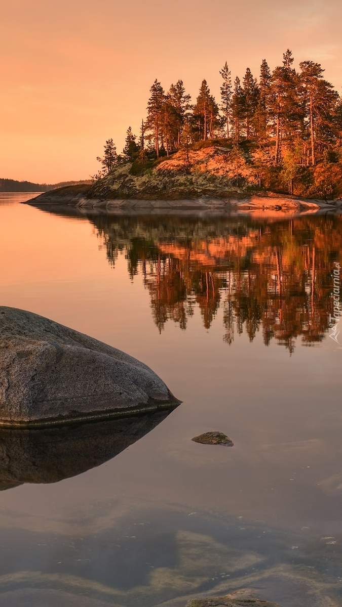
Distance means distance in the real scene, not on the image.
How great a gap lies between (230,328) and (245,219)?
59137mm

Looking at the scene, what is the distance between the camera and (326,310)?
19.8 metres

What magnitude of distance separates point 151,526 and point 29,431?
414 centimetres

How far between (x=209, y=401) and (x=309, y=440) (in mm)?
2595

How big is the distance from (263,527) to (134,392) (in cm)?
500

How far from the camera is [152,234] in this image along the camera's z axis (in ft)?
180

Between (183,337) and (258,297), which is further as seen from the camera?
(258,297)

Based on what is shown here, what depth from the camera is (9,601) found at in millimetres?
5898

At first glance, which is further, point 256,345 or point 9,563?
point 256,345

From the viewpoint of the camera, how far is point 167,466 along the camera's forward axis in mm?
9078

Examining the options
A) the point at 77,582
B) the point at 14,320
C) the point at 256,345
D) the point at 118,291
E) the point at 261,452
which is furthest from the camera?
the point at 118,291

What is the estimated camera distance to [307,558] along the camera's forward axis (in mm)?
6520

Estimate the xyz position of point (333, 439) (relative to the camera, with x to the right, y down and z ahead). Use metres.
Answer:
(2.56, 2.15, 9.70)

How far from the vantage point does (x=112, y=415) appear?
11.4 meters

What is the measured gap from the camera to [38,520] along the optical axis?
7539 mm

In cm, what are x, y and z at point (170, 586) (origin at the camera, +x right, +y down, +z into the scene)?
(-1, 282, 612)

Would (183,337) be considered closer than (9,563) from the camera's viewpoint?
No

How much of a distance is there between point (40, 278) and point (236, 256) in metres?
12.4

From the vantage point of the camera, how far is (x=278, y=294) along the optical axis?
22781 mm

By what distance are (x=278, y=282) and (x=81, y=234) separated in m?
35.3

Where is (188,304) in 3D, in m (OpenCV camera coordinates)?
(0.62, 0.03, 21.98)

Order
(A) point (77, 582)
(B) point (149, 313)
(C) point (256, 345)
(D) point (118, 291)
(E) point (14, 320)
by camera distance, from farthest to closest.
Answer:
(D) point (118, 291)
(B) point (149, 313)
(C) point (256, 345)
(E) point (14, 320)
(A) point (77, 582)

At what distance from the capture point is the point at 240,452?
9391mm
